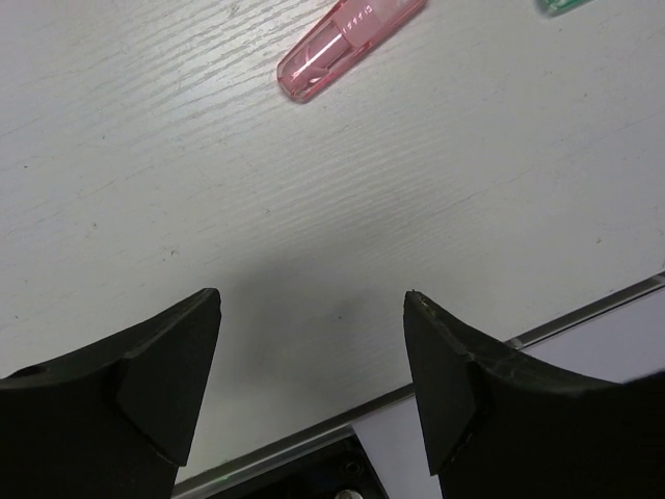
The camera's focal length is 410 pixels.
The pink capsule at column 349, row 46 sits 123 mm from the gripper's fingertips.
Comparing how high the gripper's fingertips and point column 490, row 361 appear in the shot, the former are higher.
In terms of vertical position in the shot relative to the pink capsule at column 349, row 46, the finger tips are further down.
